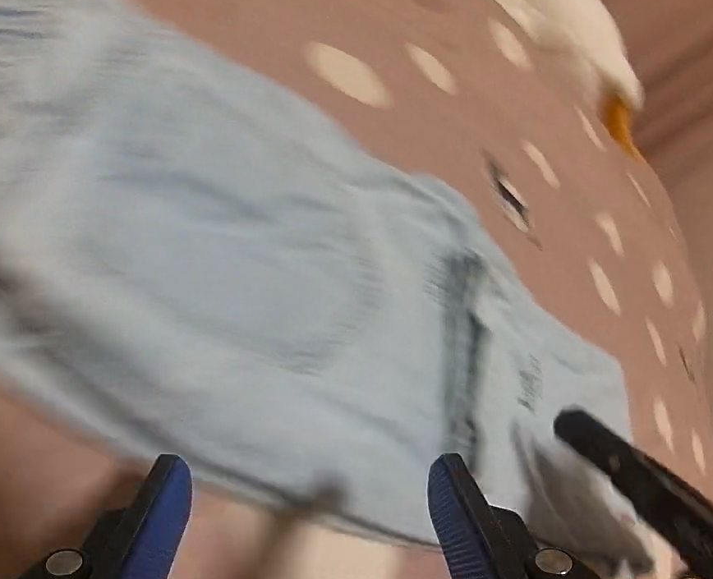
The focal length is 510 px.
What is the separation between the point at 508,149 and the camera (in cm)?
55.5

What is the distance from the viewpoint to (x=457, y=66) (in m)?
0.567

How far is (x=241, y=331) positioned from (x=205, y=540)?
70 millimetres

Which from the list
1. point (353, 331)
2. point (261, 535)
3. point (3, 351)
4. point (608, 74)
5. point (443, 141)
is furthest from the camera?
point (608, 74)

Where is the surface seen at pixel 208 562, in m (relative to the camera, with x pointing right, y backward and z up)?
(-0.043, -0.128, -0.079)

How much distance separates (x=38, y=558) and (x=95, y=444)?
0.037 metres

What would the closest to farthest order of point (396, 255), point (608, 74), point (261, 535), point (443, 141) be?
point (261, 535) < point (396, 255) < point (443, 141) < point (608, 74)

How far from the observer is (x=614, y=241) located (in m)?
0.724

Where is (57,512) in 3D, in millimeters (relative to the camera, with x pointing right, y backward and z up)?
(-78, -106, -57)

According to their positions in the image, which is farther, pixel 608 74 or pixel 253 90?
pixel 608 74

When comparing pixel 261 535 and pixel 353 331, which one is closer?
pixel 261 535

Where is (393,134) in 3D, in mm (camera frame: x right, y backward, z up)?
(28, -358, 114)

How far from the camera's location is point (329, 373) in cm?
18.9

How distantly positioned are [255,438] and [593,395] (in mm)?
323

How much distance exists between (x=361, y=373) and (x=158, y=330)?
87mm

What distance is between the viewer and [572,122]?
2.232ft

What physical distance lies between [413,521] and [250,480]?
75 millimetres

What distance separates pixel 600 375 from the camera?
0.405 metres

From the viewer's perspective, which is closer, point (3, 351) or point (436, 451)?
point (3, 351)

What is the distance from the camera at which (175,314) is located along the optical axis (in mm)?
149

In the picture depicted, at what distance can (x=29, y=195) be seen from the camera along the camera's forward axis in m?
0.132

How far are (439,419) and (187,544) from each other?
0.133 meters

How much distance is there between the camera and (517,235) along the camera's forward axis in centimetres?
43.8
